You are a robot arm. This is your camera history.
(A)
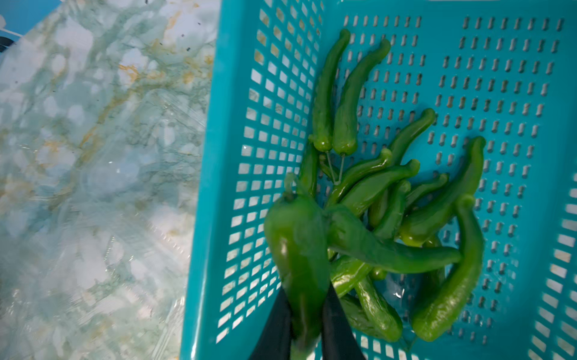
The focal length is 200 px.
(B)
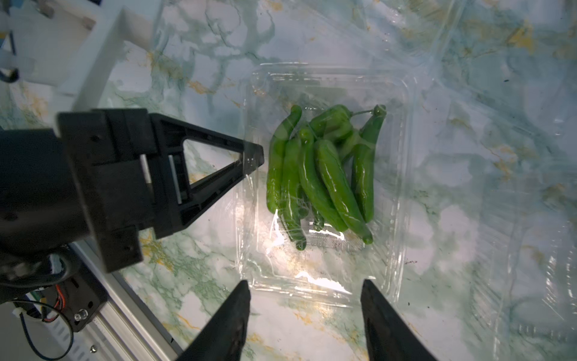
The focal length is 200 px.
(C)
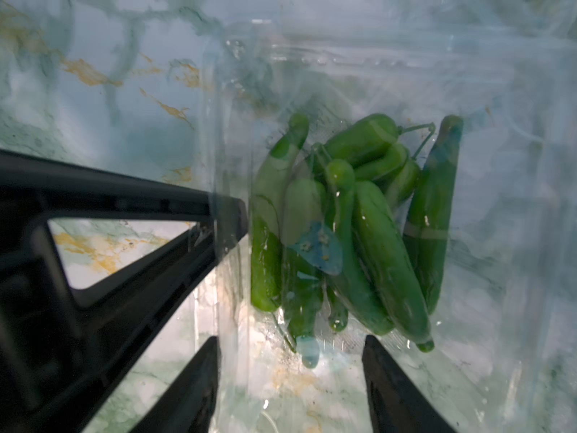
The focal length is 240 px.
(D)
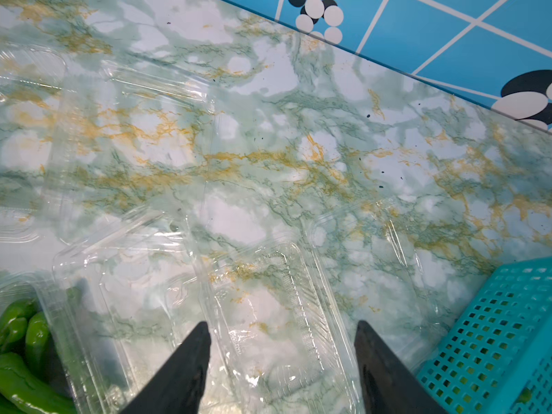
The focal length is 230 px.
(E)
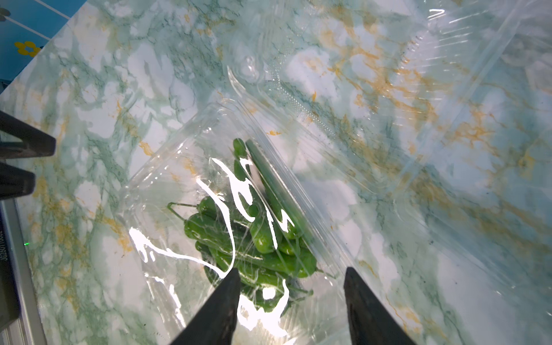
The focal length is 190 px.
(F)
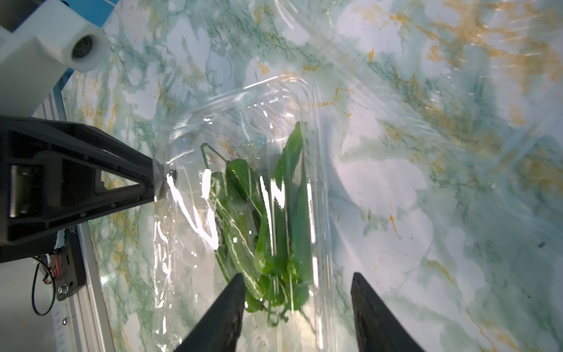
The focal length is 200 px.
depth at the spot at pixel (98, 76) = 31.1 centimetres
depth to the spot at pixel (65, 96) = 36.6 centimetres
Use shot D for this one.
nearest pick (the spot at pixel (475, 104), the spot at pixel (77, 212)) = The spot at pixel (77, 212)
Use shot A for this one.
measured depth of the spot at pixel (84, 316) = 27.6 centimetres
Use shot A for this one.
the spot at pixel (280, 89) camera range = 14.6 centimetres
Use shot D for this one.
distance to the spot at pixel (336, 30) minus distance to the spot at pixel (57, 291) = 6.1 centimetres
